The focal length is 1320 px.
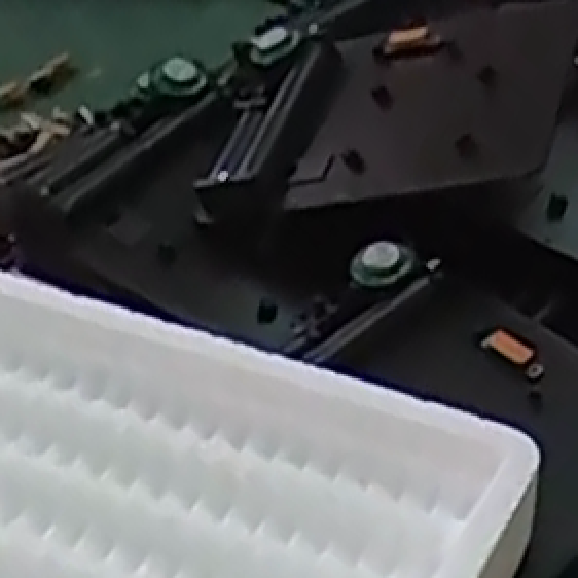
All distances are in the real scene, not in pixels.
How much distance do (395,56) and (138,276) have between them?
0.454ft

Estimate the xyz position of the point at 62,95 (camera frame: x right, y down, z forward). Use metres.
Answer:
(-0.111, -0.096, 0.681)

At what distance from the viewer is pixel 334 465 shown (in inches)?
14.86

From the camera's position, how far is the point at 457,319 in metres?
0.432

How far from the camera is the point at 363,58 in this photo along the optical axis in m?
0.531

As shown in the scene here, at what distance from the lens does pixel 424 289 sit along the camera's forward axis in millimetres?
441

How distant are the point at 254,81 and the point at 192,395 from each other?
0.179 m

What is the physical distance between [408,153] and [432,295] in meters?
0.059

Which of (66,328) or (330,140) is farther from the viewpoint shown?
(330,140)

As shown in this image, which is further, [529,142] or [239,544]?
[529,142]

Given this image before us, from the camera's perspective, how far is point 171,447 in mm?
375

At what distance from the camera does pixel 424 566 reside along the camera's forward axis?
339 mm

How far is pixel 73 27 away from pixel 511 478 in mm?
501

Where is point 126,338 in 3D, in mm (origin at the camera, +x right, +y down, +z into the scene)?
(-48, 15, 400)

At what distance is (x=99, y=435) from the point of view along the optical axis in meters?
0.386

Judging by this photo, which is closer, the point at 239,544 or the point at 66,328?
the point at 239,544

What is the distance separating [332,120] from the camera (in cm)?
51.2

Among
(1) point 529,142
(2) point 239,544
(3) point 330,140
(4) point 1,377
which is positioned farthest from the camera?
(3) point 330,140

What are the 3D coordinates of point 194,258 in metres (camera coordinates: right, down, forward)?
(-0.034, -0.011, 0.488)

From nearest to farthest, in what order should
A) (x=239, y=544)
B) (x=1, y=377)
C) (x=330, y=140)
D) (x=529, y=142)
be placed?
(x=239, y=544) → (x=1, y=377) → (x=529, y=142) → (x=330, y=140)

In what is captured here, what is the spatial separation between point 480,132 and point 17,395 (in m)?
0.181

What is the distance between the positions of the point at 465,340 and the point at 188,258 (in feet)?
0.374

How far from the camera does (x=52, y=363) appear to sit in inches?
16.51
